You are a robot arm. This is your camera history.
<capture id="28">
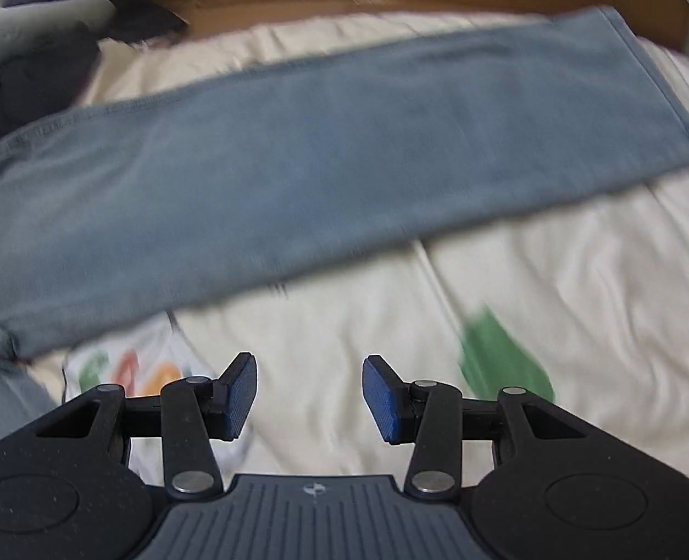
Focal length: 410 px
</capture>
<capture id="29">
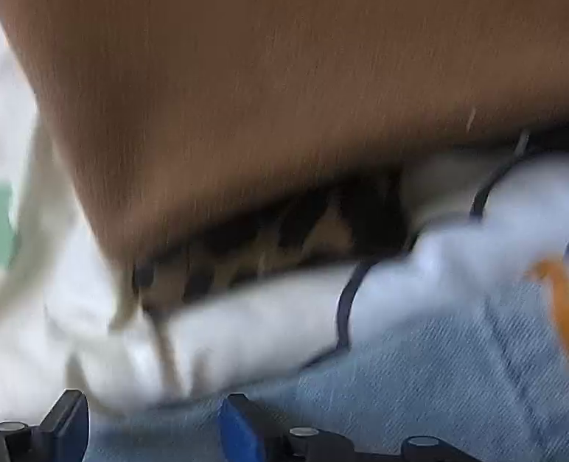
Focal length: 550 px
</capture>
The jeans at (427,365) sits 0.15m from the camera.
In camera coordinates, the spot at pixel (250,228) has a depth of 0.16m.
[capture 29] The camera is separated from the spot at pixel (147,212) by 0.14m.
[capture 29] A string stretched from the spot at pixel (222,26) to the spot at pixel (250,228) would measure 0.06m.
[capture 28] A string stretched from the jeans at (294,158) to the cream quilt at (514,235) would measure 0.15m.
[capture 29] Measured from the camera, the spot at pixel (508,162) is 0.17m away.
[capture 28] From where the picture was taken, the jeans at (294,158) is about 0.27m away.
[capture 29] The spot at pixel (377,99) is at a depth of 0.14m.
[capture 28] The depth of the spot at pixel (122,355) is 0.22m.
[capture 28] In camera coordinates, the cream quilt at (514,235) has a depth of 0.24m.
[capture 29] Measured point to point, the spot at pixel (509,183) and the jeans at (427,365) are 0.07m apart.
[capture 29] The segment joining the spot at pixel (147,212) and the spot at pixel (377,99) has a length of 0.07m.
